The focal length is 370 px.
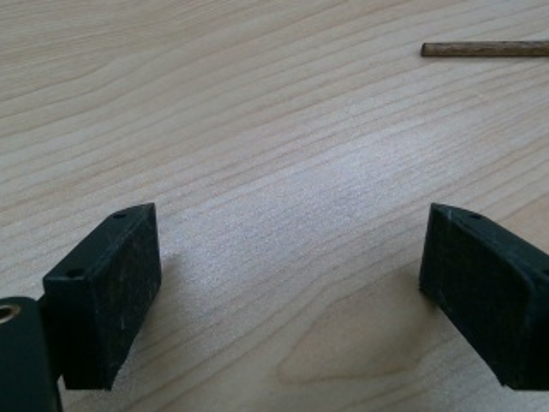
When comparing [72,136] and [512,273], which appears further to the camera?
[72,136]

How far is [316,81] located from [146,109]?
0.065 m

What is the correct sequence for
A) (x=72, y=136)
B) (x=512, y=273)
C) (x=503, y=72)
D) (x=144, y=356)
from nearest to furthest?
1. (x=512, y=273)
2. (x=144, y=356)
3. (x=72, y=136)
4. (x=503, y=72)

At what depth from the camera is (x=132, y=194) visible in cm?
11.7

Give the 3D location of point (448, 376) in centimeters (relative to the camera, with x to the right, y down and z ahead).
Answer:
(4.4, 4.3, 9.5)

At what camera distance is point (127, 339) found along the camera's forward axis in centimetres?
7.1

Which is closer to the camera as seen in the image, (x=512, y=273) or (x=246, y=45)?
(x=512, y=273)

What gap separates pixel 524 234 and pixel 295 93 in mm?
88

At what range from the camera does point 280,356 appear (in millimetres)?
96

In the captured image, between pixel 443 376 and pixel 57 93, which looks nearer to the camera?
pixel 443 376

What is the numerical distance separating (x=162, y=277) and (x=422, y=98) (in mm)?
113

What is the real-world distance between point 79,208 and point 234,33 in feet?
0.316

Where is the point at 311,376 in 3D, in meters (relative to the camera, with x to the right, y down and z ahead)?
(0.009, 0.043, 0.094)

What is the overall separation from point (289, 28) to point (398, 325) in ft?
0.413

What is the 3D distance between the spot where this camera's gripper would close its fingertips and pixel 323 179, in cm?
2.2

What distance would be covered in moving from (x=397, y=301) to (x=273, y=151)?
0.061 metres

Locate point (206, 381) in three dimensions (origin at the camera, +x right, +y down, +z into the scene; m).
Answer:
(-0.017, 0.044, 0.092)

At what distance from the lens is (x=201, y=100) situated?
0.138m

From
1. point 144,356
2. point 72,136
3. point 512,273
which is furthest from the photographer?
point 72,136

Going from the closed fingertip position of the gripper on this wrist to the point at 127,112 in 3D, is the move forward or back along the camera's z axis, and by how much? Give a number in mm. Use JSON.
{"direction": "forward", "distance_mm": 20}

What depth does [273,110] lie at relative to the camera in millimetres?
137

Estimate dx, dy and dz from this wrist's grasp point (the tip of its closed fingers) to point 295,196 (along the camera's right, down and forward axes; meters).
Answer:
(0.003, -0.011, 0.005)

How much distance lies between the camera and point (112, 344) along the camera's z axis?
2.57 inches

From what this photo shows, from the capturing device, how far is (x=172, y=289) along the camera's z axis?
0.103m

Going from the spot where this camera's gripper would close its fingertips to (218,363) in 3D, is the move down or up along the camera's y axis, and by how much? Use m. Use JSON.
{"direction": "down", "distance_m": 0.033}

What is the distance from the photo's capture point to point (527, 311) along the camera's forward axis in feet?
0.210

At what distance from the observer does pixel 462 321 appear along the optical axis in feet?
0.263
